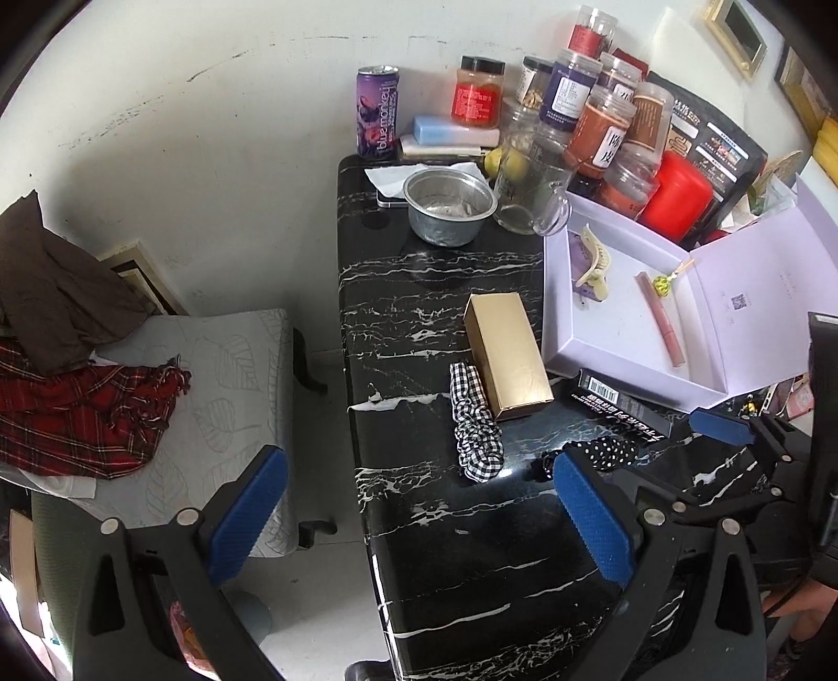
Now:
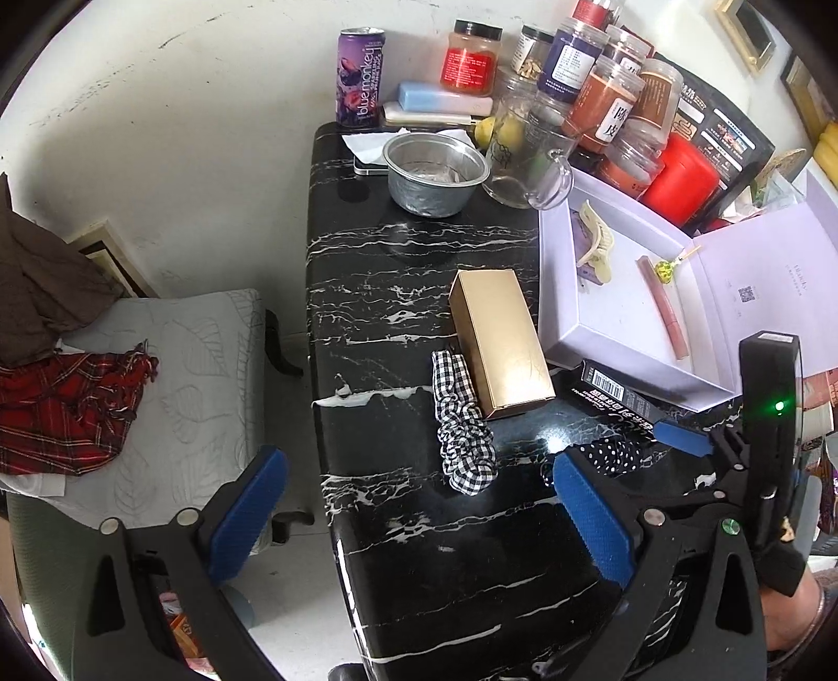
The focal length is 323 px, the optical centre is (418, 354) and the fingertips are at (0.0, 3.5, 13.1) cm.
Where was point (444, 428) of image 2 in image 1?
[460, 426]
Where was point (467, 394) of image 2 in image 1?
[479, 398]
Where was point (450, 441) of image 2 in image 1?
[465, 437]
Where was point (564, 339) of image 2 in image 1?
[562, 351]
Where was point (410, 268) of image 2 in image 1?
[430, 293]
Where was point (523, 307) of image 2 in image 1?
[526, 325]
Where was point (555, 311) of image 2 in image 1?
[555, 327]
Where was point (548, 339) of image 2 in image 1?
[549, 352]
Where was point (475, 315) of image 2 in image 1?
[485, 332]
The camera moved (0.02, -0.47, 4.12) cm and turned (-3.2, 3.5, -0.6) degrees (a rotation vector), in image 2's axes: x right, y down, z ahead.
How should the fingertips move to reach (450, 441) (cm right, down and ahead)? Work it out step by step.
In image 1: (465, 437)
Lens distortion: small
Corrected for the turn = (465, 437) rotated by (3.2, -3.5, 0.6) degrees = (444, 418)
Parallax in y = 418 − 441 = -23 px
Pixels from centre = 418 − 354 = 64 px
Depth = (focal length × move down − pixels from centre × move ahead) ÷ parallax = (323 × (-0.47) − 64 × 4.12) ÷ (-23) = (-151.81 − 263.68) ÷ (-23) = -415.49 ÷ (-23) = 18.1 cm
Right of the camera ≈ 1.9 cm
Down from the camera ≈ 5.0 cm
From the fingertips = (right, down, depth) − fingertips = (1.9, 5.0, 18.1) − (0.0, 3.5, 13.1) = (1.9, 1.5, 5.0) cm
Between the fingers? no
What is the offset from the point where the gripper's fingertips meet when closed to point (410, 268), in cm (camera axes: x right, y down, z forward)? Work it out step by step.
In image 1: (430, 293)
Lens distortion: small
Corrected for the turn = (430, 293) rotated by (3.2, -3.5, 0.6) degrees = (411, 274)
Parallax in y = 274 − 268 = 6 px, too small to triangulate
Depth by eye ≈ 25.8 cm
Right of the camera = (x − centre x) × depth ÷ focal length = (410 − 418) × 25.8 ÷ 323 = -0.6 cm
Down from the camera = (y − centre y) × depth ÷ focal length = (268 − 354) × 25.8 ÷ 323 = -6.9 cm
From the fingertips = (right, down, depth) − fingertips = (-0.6, -6.9, 25.8) − (0.0, 3.5, 13.1) = (-0.6, -10.4, 12.7) cm
Between the fingers? no
